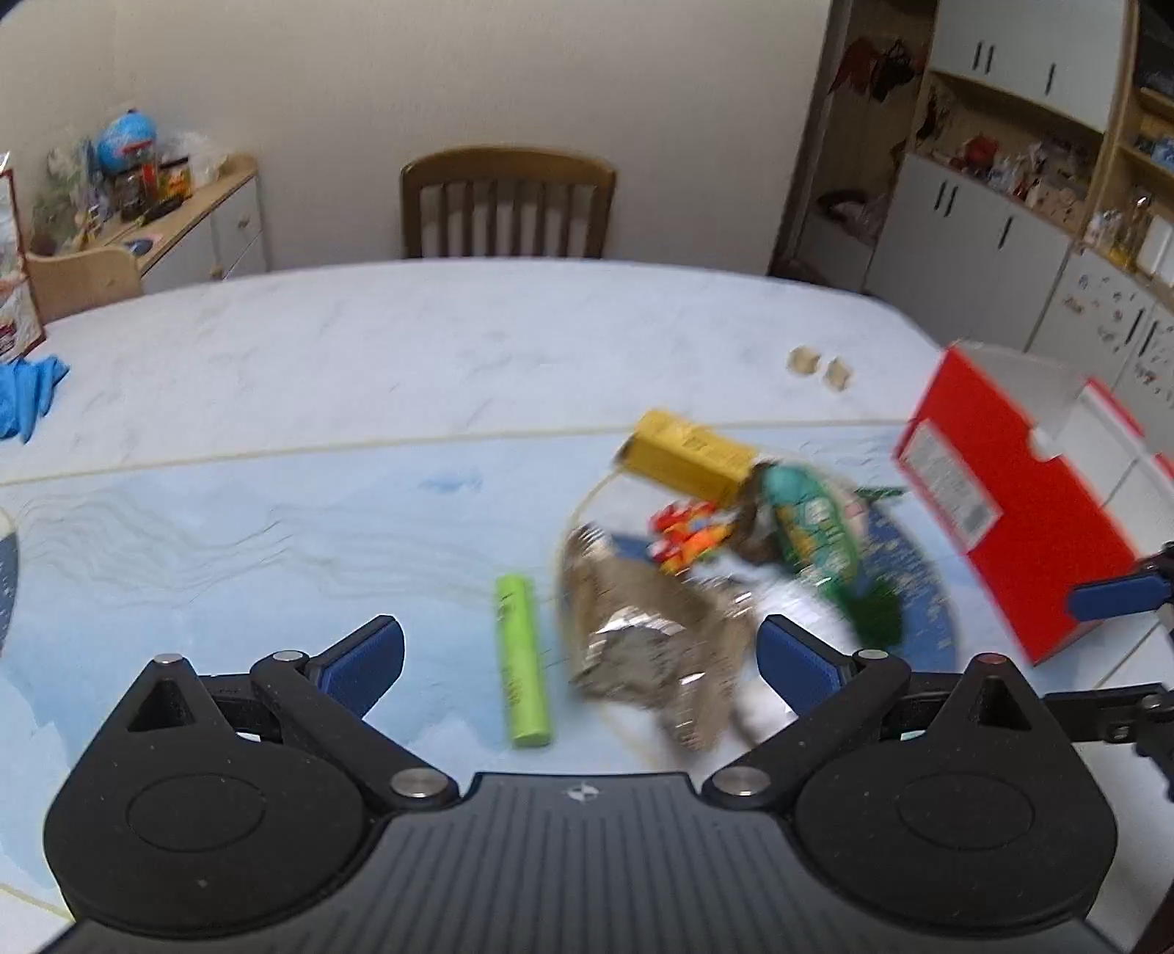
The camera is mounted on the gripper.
Please say whether the green tube is too wide for gripper fingers that open to 2 inches.
Answer: nope
Toward the green tube at pixel (521, 660), how far does the foil pouch at pixel (646, 630) need to go in each camera direction: left/right, up/down, forward/back?
Answer: left 2.0 inches; down 0.8 inches; forward 0.9 inches
